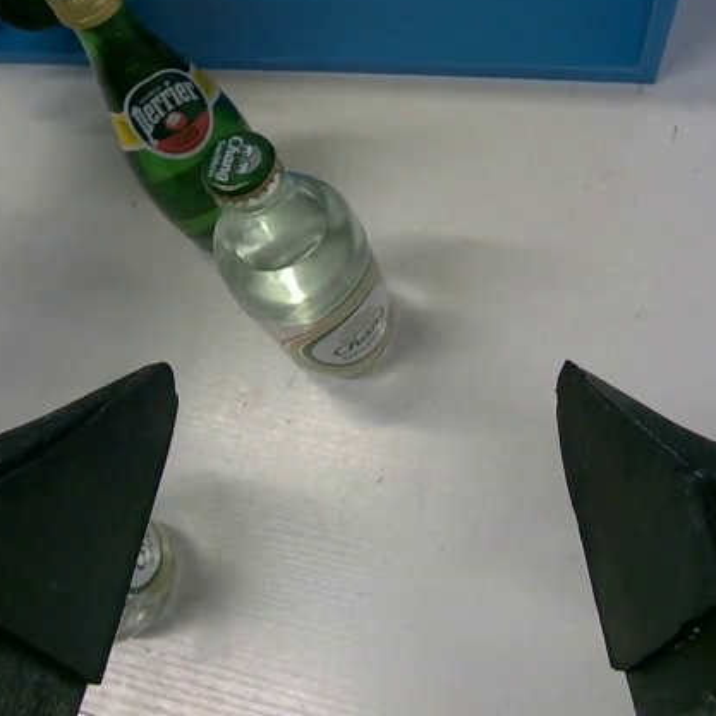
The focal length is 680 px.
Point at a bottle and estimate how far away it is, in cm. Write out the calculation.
Location: (294, 253)
Endpoints: (241, 306), (344, 203)
Size in the image = √((344 - 241)² + (306 - 203)²) = 146 px
True size ≈ 6.1 cm
Distance from the camera = focal length · true size / size in the image = 680 · 6.1 / 146 = 28.4 cm
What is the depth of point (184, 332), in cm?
40.1
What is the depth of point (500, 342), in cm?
36.7
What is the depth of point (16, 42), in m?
0.514
